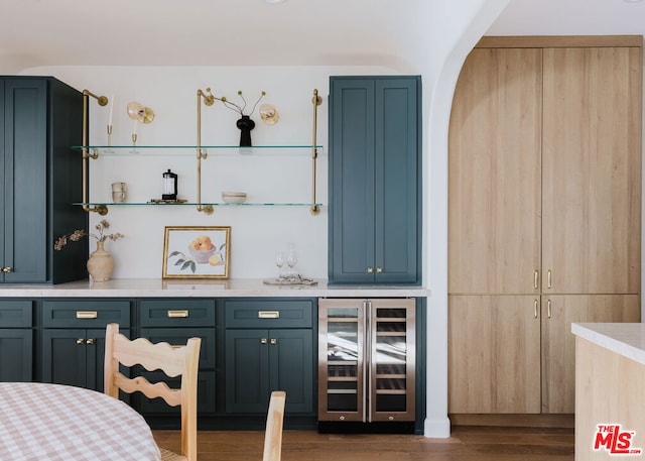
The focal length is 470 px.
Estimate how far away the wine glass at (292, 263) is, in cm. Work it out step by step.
Opposite edges: (290, 245), (293, 277)
Real size ~ 23.4 cm
Size in pixels = sqrt((293 - 290)**2 + (277 - 245)**2) = 32 px
Distance = focal length * real size / size in pixels = 470 * 23.4 / 32 = 343.7 cm
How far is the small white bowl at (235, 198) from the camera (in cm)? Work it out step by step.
Opposite edges: (221, 197), (246, 198)
Real size ~ 18.4 cm
Size in pixels = sqrt((246 - 221)**2 + (198 - 197)**2) = 25 px
Distance = focal length * real size / size in pixels = 470 * 18.4 / 25 = 345.9 cm
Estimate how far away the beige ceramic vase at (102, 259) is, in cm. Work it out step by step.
Opposite edges: (100, 241), (100, 282)
Real size ~ 29.8 cm
Size in pixels = 282 - 241 = 41 px
Distance = focal length * real size / size in pixels = 470 * 29.8 / 41 = 341.6 cm
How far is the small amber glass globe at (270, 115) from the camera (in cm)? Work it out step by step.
Opposite edges: (269, 104), (269, 124)
Real size ~ 15.2 cm
Size in pixels = 124 - 104 = 20 px
Distance = focal length * real size / size in pixels = 470 * 15.2 / 20 = 357.2 cm
